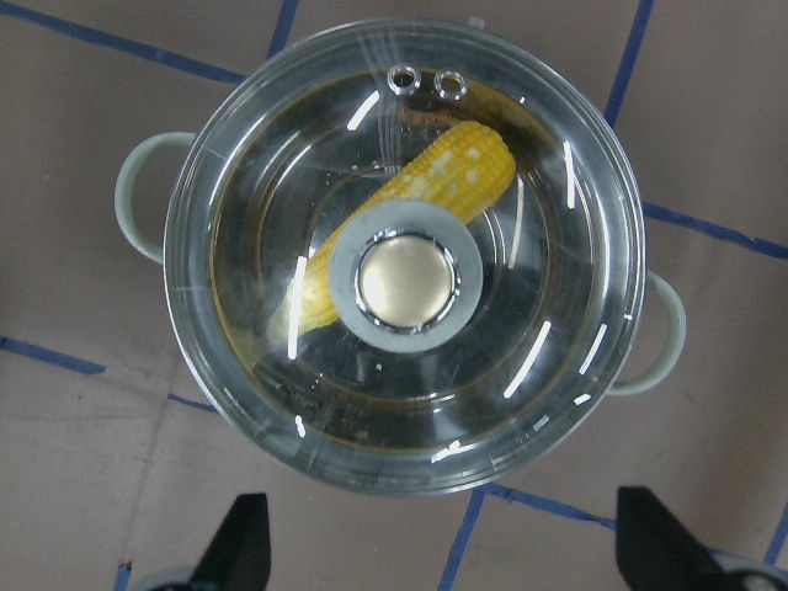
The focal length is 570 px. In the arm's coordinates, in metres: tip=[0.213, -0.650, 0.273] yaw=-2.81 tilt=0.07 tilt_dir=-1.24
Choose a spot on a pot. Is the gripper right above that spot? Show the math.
Pot: at (406, 276)
Spot straight below the gripper: (415, 366)
Offset right in the picture ≈ -0.006 m
Offset up in the picture ≈ 0.062 m
Picture right, in the arm's axes = (cos(yaw), sin(yaw)) = (cos(-2.81), sin(-2.81)) = (-0.946, -0.326)
Picture up, in the arm's axes = (-sin(yaw), cos(yaw)) = (0.326, -0.946)
Move = offset right * picture right + offset up * picture up = -0.006 * (-0.946, -0.326) + 0.062 * (0.326, -0.946) = (0.026, -0.057) m
Target = tip + move = (0.213, -0.650) + (0.026, -0.057) = (0.239, -0.707) m
Distance to move = sqrt(0.026^2 + (-0.057)^2) = 0.063 m
Lined up (within 0.02 m)? 0.063 >= 0.02, so no
